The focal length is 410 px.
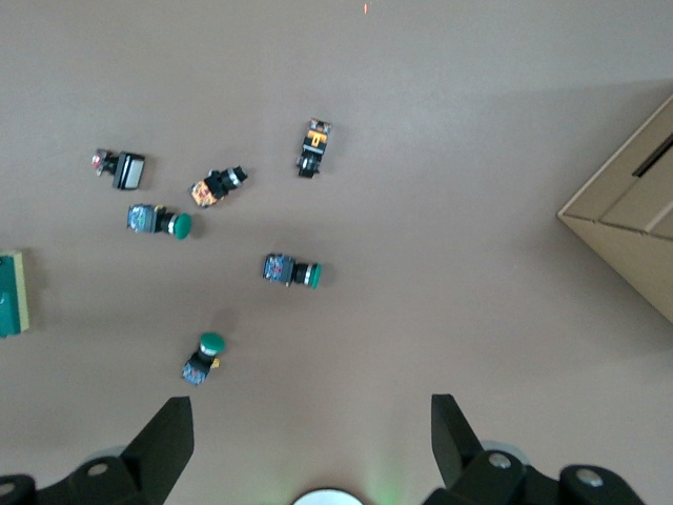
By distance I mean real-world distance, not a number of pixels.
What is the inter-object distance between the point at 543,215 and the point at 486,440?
0.376 metres

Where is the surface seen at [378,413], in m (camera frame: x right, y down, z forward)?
(0.063, 0.258, 0.655)

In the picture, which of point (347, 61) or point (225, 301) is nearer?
point (347, 61)

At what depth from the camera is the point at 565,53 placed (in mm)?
534

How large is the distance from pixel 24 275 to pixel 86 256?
10.3cm

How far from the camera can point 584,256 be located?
1.953ft

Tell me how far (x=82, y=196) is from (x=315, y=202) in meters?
0.336

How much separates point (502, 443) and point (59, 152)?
2.657 ft

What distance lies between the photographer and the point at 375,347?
0.629m

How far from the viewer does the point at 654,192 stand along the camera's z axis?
443 millimetres

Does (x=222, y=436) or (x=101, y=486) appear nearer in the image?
(x=101, y=486)

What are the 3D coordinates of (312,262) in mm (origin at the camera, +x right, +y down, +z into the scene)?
(-38, 12, 599)

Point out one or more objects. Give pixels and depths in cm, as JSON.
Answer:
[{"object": "load switch", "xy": [11, 295], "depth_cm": 58.5}]

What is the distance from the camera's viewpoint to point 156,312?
61.8cm

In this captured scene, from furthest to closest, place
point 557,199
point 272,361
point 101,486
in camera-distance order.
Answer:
point 272,361, point 557,199, point 101,486

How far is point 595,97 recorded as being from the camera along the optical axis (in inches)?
21.50

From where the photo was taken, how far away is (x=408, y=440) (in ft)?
2.185

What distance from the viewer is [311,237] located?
0.591m
